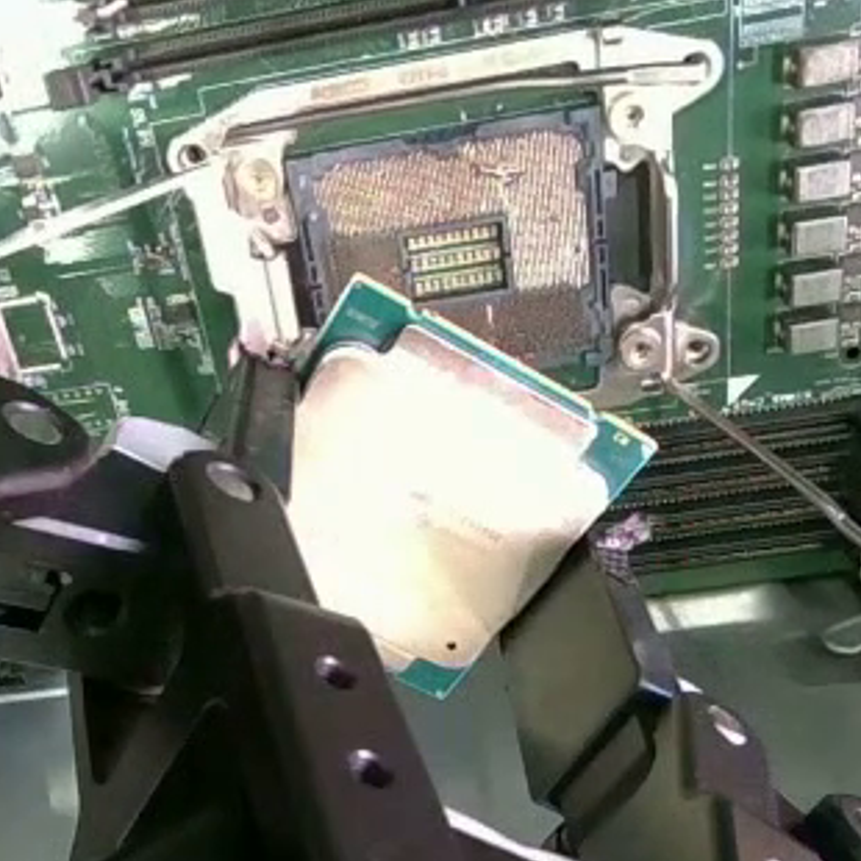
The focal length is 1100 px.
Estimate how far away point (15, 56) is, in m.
0.201
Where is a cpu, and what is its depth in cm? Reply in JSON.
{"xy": [467, 501], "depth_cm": 14.6}
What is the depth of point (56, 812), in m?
0.247
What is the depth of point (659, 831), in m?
0.106
